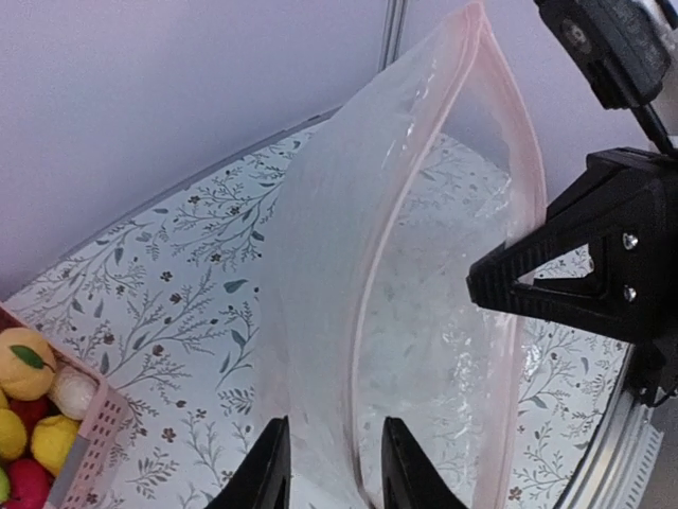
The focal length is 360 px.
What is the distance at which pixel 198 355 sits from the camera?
0.396 m

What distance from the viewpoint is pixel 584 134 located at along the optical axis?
53.8cm

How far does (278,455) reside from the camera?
75 mm

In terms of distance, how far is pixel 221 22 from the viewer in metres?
0.444

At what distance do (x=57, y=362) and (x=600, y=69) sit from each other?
484mm

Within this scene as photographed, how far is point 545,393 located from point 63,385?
0.567 meters

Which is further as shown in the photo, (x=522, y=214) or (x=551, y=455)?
(x=551, y=455)

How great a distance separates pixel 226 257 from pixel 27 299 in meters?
0.331

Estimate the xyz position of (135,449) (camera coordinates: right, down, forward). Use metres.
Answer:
(-0.223, 0.221, 0.317)

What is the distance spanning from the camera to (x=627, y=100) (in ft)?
0.284

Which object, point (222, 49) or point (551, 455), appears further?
point (222, 49)

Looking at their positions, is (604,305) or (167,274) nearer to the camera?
(604,305)

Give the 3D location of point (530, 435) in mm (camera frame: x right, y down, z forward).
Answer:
(238, 226, 358)

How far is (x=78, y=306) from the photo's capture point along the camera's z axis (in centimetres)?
41.1

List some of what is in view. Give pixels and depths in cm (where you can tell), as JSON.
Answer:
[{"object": "zip-top bag", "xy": [319, 319]}, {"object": "pink basket", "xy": [90, 435], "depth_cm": 25.9}, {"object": "food", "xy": [27, 366]}]

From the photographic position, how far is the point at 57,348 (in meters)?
0.295

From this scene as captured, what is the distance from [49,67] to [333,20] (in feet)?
1.621

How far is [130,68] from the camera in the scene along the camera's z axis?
391 mm
